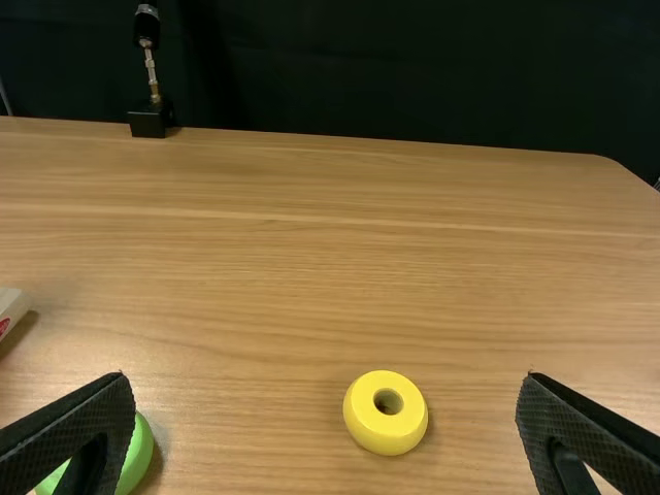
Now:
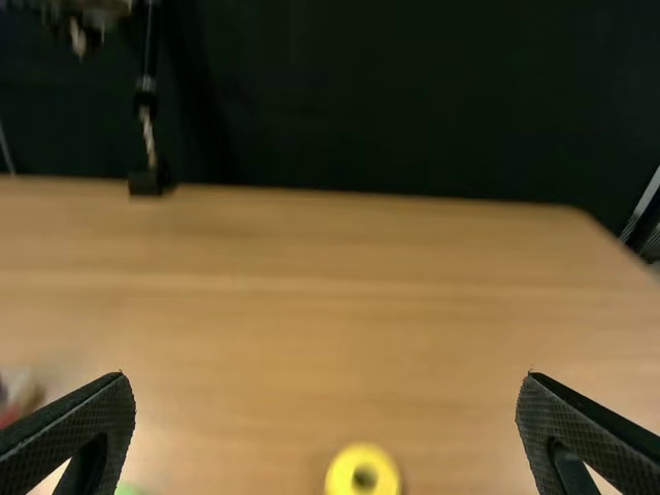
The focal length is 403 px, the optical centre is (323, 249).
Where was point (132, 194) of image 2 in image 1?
[134, 136]
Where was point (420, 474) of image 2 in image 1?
[444, 402]
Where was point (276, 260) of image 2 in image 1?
[287, 195]
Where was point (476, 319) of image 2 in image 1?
[501, 255]
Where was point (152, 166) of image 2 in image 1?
[155, 99]
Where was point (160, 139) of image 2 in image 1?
[163, 80]
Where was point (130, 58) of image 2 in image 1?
out of view
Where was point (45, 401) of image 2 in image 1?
[41, 322]
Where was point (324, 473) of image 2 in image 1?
[341, 398]
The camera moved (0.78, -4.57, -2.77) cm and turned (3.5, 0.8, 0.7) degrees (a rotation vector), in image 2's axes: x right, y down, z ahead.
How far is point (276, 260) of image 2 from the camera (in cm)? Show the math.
Same point in image 1: (287, 195)
Lens distortion: small
Without the rotation = (287, 195) rotated by (-3.5, -0.8, -0.7) degrees = (281, 220)
Parallax in y = 220 - 260 = -40 px
Pixels from centre = 220 - 249 = -29 px
Depth = (focal length × move down - pixels from centre × move ahead) / parallax = (403 × (-4.57) - (-29) × (-2.77)) / (-40) = (-1841.71 - 80.33) / (-40) = -1922.04 / (-40) = 48.1 cm
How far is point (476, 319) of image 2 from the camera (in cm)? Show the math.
Same point in image 1: (501, 255)
Lens distortion: small
Without the rotation = (501, 255) rotated by (-3.5, -0.8, -0.7) degrees = (495, 277)
Parallax in y = 277 - 319 = -42 px
Pixels from centre = 277 - 249 = 28 px
Depth = (focal length × move down - pixels from centre × move ahead) / parallax = (403 × (-4.57) - 28 × (-2.77)) / (-42) = (-1841.71 - (-77.56)) / (-42) = -1764.15 / (-42) = 42.0 cm
